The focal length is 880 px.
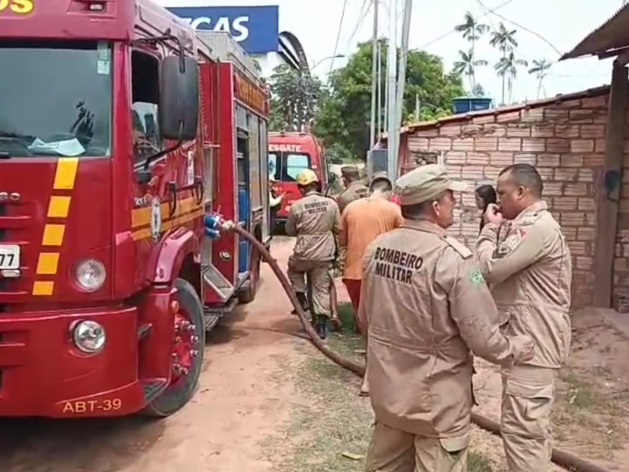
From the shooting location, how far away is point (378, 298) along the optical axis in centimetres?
355

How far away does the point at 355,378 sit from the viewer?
23.8 feet

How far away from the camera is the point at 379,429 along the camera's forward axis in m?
3.70

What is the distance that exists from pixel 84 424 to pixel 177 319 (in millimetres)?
1059

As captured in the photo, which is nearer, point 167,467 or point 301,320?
point 167,467

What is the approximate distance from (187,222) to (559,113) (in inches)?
222

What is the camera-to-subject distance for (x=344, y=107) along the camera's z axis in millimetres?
36272

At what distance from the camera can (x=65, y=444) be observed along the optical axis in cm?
555

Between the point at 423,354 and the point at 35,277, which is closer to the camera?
the point at 423,354

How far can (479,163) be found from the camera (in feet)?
34.2

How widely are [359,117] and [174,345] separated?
31.0 meters

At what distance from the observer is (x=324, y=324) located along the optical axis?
8.84 m

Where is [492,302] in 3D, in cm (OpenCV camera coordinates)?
(69, 26, 343)

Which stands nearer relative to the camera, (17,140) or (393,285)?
(393,285)

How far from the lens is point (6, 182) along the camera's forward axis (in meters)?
4.30

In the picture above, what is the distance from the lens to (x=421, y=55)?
121 feet

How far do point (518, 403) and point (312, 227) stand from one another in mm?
4668

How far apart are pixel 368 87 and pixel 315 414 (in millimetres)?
29635

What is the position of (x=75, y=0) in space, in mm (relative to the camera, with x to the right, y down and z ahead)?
(-1225, -1203, 4458)

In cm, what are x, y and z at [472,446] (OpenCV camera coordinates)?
(97, 129, 540)

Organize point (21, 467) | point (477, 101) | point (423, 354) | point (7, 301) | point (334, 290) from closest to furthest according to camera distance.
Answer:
point (423, 354) < point (7, 301) < point (21, 467) < point (334, 290) < point (477, 101)

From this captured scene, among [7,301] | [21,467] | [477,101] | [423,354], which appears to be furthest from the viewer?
[477,101]

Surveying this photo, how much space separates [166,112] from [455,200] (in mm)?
1699
